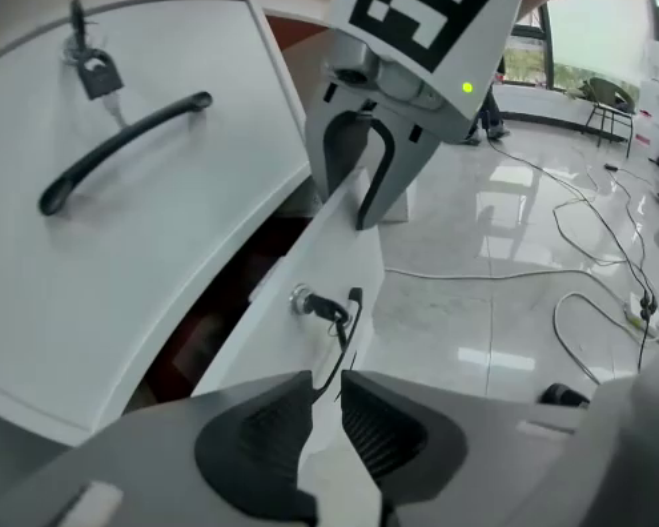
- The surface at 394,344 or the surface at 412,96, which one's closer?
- the surface at 412,96
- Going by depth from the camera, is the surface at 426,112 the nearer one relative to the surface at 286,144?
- yes
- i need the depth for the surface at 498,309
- 453 mm
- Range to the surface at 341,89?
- 120 mm
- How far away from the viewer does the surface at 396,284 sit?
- 615 mm
